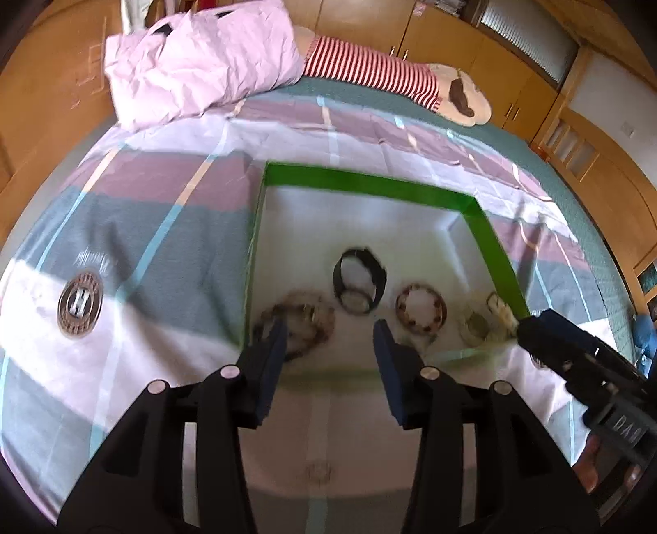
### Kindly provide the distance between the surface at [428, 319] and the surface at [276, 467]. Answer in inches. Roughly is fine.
Looks like 8in.

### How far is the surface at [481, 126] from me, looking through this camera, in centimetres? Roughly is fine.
I'd estimate 89cm.

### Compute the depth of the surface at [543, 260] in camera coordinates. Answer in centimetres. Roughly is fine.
Somewhere near 39cm.

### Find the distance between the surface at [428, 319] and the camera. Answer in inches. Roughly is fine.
The camera is 10in from the surface at [428, 319].

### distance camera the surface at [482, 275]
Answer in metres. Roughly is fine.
It's about 0.28m away.

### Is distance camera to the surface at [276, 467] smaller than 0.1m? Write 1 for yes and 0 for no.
0

